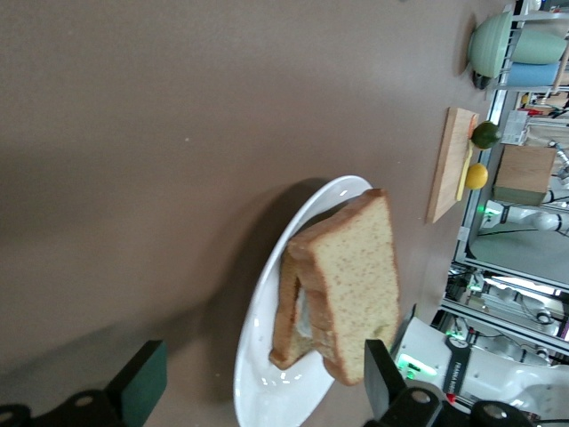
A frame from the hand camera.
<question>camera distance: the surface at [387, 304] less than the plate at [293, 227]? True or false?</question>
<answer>false</answer>
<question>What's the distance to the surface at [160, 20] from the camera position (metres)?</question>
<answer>It's 0.144 metres away.</answer>
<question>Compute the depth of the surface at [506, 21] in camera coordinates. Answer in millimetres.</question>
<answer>It's roughly 648 millimetres from the lens.</answer>
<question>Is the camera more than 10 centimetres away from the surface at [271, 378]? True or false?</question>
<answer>true</answer>
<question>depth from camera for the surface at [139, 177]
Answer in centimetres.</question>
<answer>Approximately 15.3 centimetres.</answer>
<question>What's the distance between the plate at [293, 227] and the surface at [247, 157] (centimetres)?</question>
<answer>Best guess: 5.1 centimetres.</answer>
